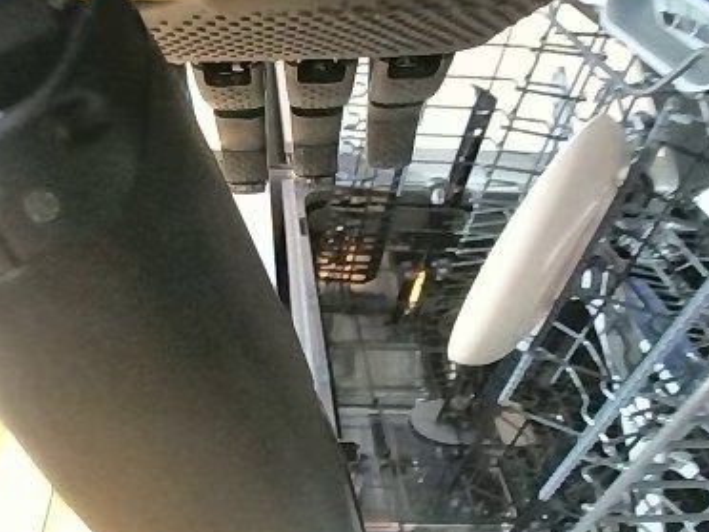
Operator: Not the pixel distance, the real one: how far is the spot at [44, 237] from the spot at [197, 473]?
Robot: around 3.6 cm
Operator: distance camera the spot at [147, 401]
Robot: around 6.2 cm
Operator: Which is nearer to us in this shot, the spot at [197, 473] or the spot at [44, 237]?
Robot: the spot at [44, 237]
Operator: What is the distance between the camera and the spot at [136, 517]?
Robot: around 7.0 cm
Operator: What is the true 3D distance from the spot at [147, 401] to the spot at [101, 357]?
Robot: around 0.8 cm
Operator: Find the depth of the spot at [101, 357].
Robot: around 5.7 cm
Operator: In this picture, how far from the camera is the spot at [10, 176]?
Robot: around 4.6 cm
